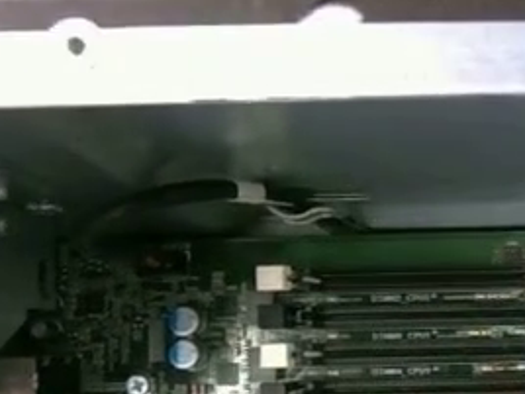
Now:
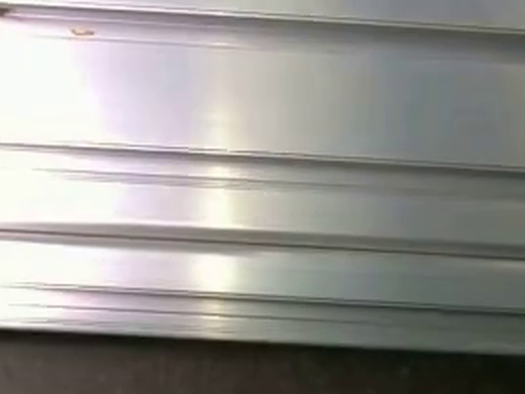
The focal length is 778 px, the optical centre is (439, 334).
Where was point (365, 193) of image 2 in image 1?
hidden
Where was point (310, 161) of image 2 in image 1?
hidden
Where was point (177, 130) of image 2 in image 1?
hidden
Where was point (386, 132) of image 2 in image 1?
hidden
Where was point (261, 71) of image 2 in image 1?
out of view
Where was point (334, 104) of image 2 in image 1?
out of view
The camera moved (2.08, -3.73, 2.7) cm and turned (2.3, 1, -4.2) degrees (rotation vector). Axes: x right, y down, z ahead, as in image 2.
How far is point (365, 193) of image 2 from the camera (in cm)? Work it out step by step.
In image 1: hidden, so can't triangulate
Depth by eye ≈ 21.7 cm
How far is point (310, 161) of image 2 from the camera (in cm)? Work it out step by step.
In image 1: hidden, so can't triangulate
Depth by eye ≈ 21.7 cm
